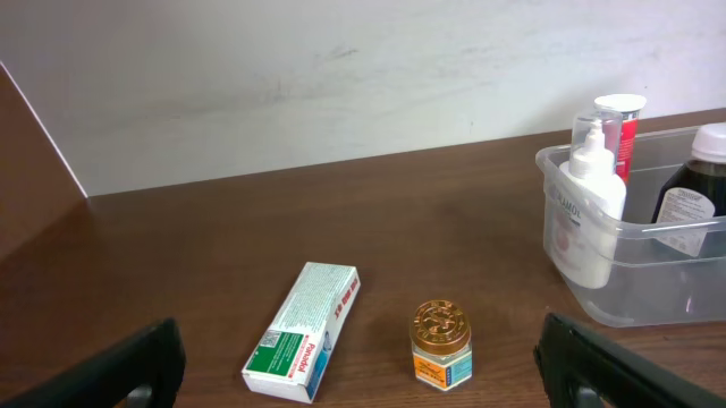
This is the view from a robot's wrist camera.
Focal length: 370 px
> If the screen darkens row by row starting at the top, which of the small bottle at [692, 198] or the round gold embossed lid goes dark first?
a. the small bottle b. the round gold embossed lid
a. the small bottle
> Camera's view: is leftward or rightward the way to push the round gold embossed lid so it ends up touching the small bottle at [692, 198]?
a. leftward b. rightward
b. rightward
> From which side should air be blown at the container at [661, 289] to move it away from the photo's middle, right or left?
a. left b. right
a. left
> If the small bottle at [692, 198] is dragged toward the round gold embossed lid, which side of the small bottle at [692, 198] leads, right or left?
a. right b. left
b. left
